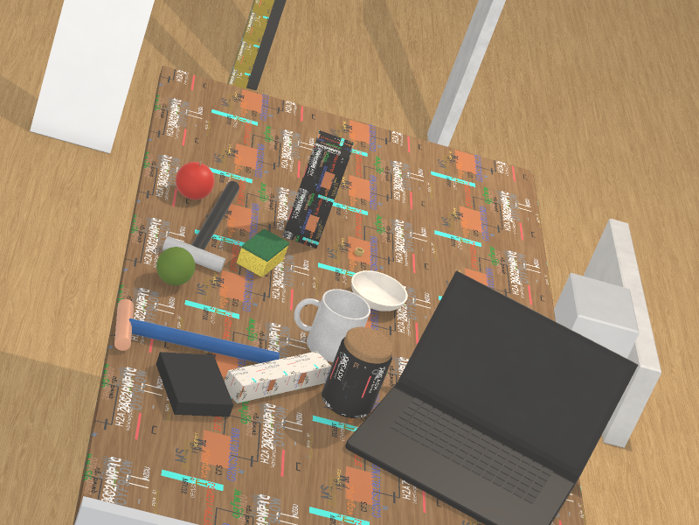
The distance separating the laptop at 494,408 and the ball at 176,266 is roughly 0.59 m.
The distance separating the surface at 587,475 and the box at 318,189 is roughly 1.39 m.
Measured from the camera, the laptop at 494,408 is 3.31 m away.
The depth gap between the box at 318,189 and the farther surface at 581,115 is 2.73 m.
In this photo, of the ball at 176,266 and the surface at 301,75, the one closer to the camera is the ball at 176,266.
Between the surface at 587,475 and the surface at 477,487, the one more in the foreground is the surface at 477,487.
